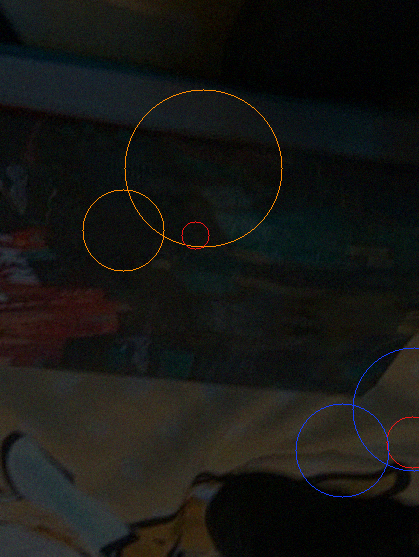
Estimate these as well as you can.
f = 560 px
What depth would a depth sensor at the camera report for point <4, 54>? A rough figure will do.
4 inches

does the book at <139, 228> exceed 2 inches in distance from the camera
Yes

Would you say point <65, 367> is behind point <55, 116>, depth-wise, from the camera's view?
Yes

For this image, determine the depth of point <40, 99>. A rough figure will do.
4 inches

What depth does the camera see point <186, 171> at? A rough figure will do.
4 inches

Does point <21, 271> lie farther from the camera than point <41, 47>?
Yes

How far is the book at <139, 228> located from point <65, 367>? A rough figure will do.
4 inches

